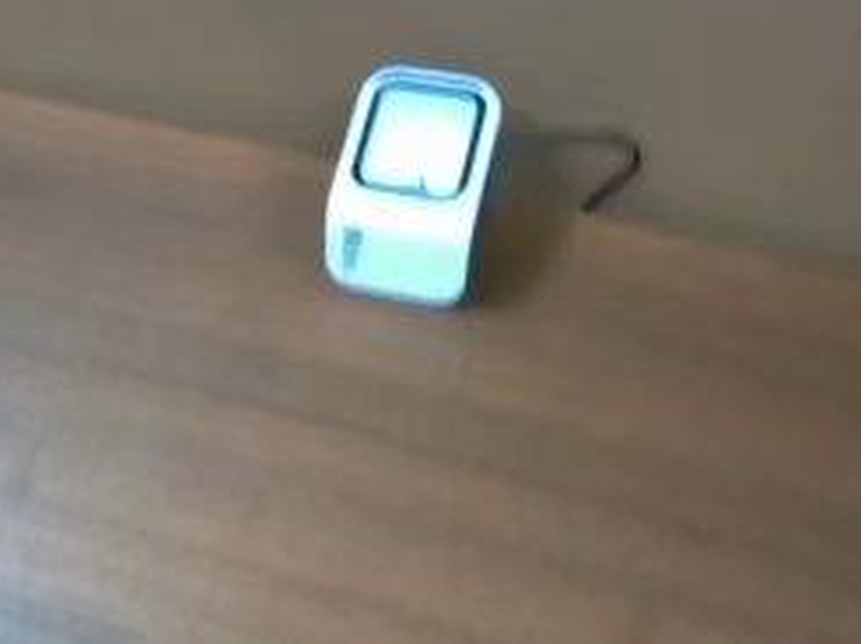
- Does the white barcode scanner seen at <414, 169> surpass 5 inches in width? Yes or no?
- no
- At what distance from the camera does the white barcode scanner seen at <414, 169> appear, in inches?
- 26.8 inches, roughly.
